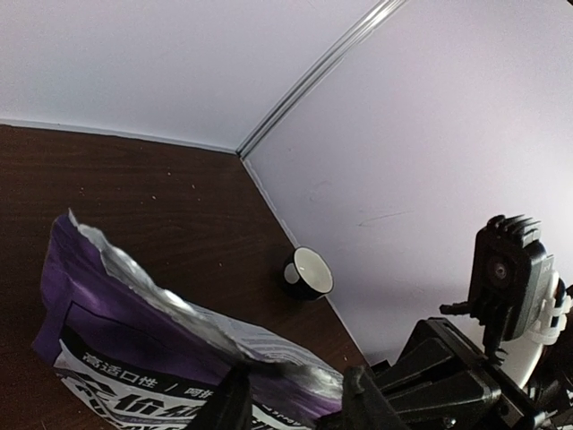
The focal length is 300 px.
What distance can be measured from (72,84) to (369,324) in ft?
2.687

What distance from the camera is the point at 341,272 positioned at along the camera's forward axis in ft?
2.427

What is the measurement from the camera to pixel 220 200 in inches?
25.39

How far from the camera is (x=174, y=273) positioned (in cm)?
44.1

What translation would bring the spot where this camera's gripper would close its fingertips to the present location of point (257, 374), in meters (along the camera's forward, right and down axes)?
(0.005, -0.014, 0.001)

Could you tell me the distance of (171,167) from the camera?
59.0cm

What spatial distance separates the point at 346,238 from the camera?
2.398ft

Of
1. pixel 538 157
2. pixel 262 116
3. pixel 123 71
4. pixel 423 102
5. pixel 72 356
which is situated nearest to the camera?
pixel 72 356

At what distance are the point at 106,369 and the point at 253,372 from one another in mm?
62

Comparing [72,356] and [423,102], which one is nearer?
[72,356]

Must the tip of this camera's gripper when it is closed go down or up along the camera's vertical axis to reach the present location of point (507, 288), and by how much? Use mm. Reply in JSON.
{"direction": "up", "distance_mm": 25}

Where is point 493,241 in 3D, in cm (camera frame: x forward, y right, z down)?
(11.2, 8.7, 0.7)

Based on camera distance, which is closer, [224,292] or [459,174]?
[224,292]

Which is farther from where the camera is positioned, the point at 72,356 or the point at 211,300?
the point at 211,300

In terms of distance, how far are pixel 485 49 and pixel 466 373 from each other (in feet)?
2.321

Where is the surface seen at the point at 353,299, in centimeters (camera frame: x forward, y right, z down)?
(72.5, 14.7, 18.7)

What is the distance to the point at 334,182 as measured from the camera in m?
0.740

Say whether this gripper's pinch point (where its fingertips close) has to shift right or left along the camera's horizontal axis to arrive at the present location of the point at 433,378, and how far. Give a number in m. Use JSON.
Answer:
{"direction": "right", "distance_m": 0.072}

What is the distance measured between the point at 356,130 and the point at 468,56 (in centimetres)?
33.3

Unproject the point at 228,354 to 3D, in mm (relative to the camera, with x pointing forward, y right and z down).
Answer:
(93, -22, 44)

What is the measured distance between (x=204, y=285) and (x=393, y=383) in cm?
39.7

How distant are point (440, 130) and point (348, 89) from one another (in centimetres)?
25.4

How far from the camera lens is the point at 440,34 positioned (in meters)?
0.565

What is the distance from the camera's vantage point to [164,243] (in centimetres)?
46.3

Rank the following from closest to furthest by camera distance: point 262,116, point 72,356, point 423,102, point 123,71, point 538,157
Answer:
1. point 72,356
2. point 123,71
3. point 538,157
4. point 423,102
5. point 262,116

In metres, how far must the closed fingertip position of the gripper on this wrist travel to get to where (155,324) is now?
0.053

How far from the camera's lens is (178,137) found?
2.215ft
